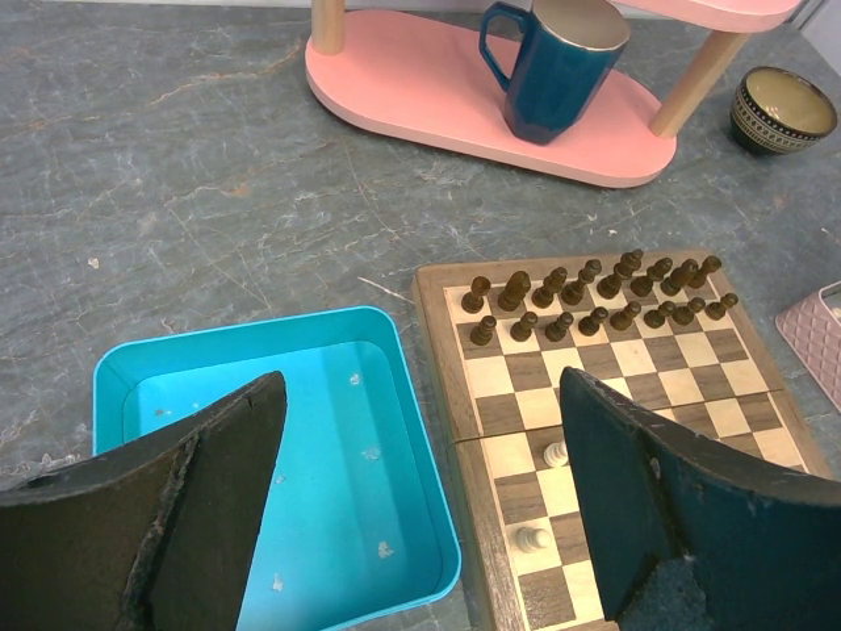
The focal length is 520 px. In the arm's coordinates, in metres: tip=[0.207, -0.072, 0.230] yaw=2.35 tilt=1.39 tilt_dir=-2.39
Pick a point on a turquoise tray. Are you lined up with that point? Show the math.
Turquoise tray: at (358, 544)
Going straight down, the gripper lands at: (368, 512)
Error right in the image ~ -0.006 m
Error up in the image ~ -0.020 m
Image right, in the arm's axes = (cos(yaw), sin(yaw)) = (cos(2.35), sin(2.35)) = (-0.703, 0.711)
Image up, in the arm's axes = (-sin(yaw), cos(yaw)) = (-0.711, -0.703)
Move = error right * image right + error up * image up = -0.006 * (-0.703, 0.711) + (-0.020) * (-0.711, -0.703) = (0.018, 0.010) m
Goal = tip + move = (0.207, -0.072) + (0.018, 0.010) = (0.225, -0.062) m
Length of the move = sqrt(0.018**2 + 0.010**2) = 0.021 m
Lined up (within 0.02 m)? 0.021 >= 0.02, so no
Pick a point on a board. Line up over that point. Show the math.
Board: at (704, 373)
Going straight down, the gripper lands at: (368, 512)
Error right in the image ~ 0.262 m
Error up in the image ~ 0.106 m
Image right, in the arm's axes = (cos(yaw), sin(yaw)) = (cos(2.35), sin(2.35)) = (-0.703, 0.711)
Image up, in the arm's axes = (-sin(yaw), cos(yaw)) = (-0.711, -0.703)
Move = error right * image right + error up * image up = 0.262 * (-0.703, 0.711) + 0.106 * (-0.711, -0.703) = (-0.260, 0.112) m
Goal = tip + move = (0.207, -0.072) + (-0.260, 0.112) = (-0.053, 0.040) m
Length of the move = sqrt((-0.260)**2 + 0.112**2) = 0.283 m
Lined up already (within 0.02 m)? 0.283 >= 0.02, so no
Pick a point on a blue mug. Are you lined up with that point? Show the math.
Blue mug: at (573, 38)
Going straight down, the gripper lands at: (368, 512)
Error right in the image ~ 0.133 m
Error up in the image ~ 0.330 m
Image right, in the arm's axes = (cos(yaw), sin(yaw)) = (cos(2.35), sin(2.35)) = (-0.703, 0.711)
Image up, in the arm's axes = (-sin(yaw), cos(yaw)) = (-0.711, -0.703)
Move = error right * image right + error up * image up = 0.133 * (-0.703, 0.711) + 0.330 * (-0.711, -0.703) = (-0.328, -0.137) m
Goal = tip + move = (0.207, -0.072) + (-0.328, -0.137) = (-0.121, -0.209) m
Length of the move = sqrt((-0.328)**2 + (-0.137)**2) = 0.355 m
Lined up (within 0.02 m)? 0.355 >= 0.02, so no
